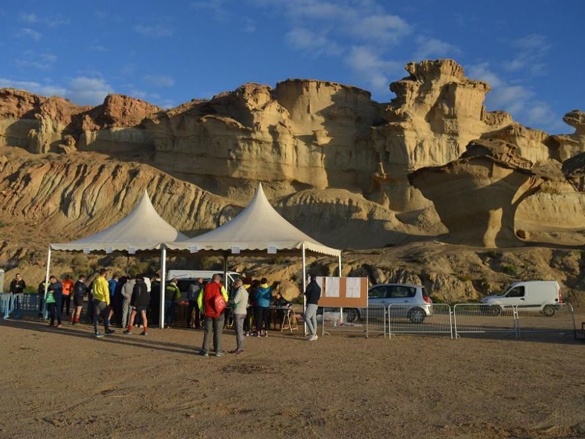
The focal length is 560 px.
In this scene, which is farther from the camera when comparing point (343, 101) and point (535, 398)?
point (343, 101)

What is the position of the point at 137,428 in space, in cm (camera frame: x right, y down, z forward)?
(-163, 220, 587)

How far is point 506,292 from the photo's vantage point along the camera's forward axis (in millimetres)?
21559

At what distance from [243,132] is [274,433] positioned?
56.9 m

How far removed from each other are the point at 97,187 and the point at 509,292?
47294 mm

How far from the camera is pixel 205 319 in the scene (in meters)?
11.0

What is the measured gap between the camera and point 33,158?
6430 cm

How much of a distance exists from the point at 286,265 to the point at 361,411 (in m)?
27.7

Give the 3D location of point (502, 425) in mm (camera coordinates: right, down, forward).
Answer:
(2284, 2241, 6103)

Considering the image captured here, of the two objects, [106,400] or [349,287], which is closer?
[106,400]

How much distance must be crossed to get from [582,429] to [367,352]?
19.6 ft

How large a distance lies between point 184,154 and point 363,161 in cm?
2049

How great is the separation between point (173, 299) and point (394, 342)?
7054mm

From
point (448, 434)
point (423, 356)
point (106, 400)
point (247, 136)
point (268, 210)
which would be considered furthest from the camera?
point (247, 136)

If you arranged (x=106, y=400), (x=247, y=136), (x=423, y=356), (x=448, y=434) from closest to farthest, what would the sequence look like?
(x=448, y=434) → (x=106, y=400) → (x=423, y=356) → (x=247, y=136)

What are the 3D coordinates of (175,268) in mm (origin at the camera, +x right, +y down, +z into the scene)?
(-9186, 3839, 43858)

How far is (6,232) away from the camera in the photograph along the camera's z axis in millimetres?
50770

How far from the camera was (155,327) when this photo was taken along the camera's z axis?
16.4 metres

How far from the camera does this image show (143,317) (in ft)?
45.2

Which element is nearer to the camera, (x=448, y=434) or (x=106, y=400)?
(x=448, y=434)

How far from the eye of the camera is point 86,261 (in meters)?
44.8

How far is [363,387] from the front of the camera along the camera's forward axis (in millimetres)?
8041

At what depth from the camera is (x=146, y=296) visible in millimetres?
14116
